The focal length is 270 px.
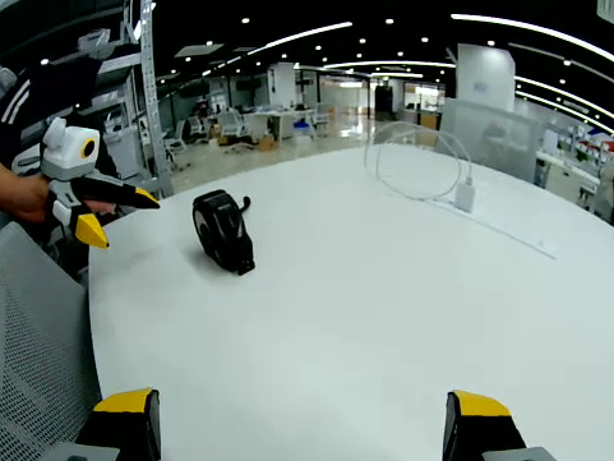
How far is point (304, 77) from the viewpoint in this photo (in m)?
5.292

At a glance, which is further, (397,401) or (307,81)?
(307,81)

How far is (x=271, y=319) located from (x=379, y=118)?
5.865m

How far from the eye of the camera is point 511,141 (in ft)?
2.823

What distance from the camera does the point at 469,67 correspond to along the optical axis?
4.077 metres

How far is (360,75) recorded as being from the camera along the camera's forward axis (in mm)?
5370

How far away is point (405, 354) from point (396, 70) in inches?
258.33

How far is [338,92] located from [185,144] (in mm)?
3411

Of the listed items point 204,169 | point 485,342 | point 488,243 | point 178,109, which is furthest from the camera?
point 178,109

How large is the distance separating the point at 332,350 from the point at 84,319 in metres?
0.316

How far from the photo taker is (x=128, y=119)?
1213 mm

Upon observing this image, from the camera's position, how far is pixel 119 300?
26.7 cm

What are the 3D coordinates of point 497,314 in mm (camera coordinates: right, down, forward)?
(203, 83, 225)

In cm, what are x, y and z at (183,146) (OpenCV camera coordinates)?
(-228.6, -162.4, 451.8)

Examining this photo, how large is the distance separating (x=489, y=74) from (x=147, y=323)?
20.170ft

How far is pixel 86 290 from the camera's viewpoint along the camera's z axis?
0.295 m

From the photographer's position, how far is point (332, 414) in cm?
15.6

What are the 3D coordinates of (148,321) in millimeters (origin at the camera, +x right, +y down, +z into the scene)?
(-168, 92, 239)

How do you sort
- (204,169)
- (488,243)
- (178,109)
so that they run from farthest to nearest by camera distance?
1. (178,109)
2. (204,169)
3. (488,243)

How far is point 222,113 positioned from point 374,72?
344.7cm

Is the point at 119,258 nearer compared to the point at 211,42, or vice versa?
the point at 119,258

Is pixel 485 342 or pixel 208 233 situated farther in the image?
pixel 208 233

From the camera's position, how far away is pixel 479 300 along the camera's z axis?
0.246 meters
